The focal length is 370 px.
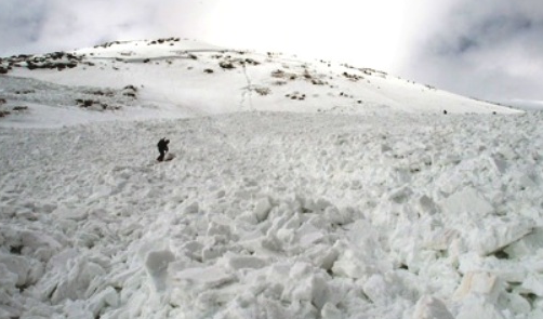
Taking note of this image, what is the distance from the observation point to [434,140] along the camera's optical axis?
27.0ft

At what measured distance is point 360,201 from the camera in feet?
19.9

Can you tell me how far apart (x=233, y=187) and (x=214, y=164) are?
11.2ft

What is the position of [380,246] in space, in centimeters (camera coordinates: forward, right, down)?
(488, 149, 118)

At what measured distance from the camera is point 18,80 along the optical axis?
89.8ft

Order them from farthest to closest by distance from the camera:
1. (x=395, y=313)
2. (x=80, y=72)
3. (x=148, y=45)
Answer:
1. (x=148, y=45)
2. (x=80, y=72)
3. (x=395, y=313)

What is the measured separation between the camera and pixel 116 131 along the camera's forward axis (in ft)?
54.0

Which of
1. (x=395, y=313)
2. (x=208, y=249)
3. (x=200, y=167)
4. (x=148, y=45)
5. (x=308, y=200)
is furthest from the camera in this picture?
(x=148, y=45)

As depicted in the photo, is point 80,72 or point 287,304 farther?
point 80,72

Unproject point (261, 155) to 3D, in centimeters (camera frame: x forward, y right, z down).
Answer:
(1164, -30, -11)

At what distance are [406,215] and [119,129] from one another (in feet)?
48.5

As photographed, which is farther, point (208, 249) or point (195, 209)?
point (195, 209)

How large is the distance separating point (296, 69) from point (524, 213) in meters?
34.1

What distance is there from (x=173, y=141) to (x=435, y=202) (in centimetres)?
1153

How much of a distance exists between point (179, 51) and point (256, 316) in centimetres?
4476

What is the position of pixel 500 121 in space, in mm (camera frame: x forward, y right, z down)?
(9754, 6215, -1015)

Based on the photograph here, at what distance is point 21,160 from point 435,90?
1291 inches

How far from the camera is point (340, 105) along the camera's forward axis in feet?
82.1

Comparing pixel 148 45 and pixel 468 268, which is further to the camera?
pixel 148 45

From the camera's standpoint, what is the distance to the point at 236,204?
260 inches

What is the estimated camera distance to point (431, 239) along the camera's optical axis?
14.5 ft

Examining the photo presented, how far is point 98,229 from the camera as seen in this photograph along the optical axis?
6494mm
